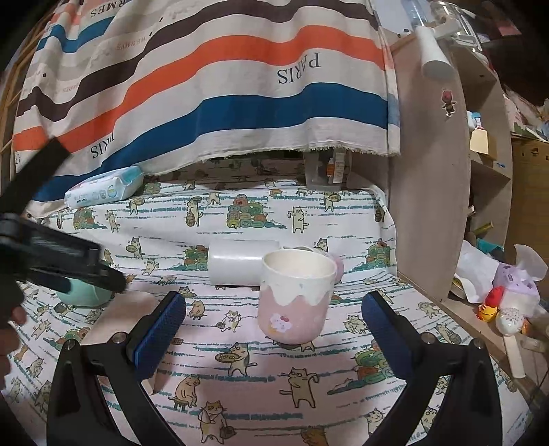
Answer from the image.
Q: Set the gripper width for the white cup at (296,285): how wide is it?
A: 7.4 cm
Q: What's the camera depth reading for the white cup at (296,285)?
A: 19.1 cm
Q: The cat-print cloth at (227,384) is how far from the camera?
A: 15.9 cm
